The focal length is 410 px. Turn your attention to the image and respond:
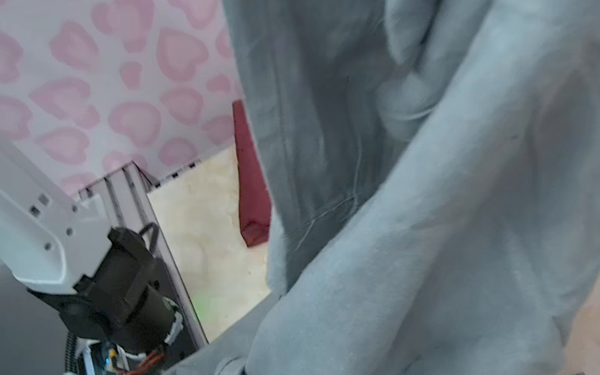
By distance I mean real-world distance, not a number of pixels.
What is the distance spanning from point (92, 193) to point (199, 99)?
214 mm

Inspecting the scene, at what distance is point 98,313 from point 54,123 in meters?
0.37

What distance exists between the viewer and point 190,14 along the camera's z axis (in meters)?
0.67

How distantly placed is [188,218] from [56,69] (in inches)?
9.65

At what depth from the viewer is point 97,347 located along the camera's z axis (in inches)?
20.03

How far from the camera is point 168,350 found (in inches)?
18.65

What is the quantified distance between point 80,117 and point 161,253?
0.766ft

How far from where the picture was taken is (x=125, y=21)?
64.7 centimetres

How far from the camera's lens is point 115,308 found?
15.63 inches

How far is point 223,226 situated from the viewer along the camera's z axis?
585mm

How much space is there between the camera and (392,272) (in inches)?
5.28

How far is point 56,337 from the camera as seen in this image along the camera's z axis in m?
0.54

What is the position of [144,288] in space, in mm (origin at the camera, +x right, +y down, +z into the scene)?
(-154, 100, 452)

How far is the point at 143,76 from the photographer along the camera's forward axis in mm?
688

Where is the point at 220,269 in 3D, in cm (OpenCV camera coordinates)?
(-9.5, 9.9, 53.7)

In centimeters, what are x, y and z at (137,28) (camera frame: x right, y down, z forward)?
(-21.1, -19.8, 65.7)
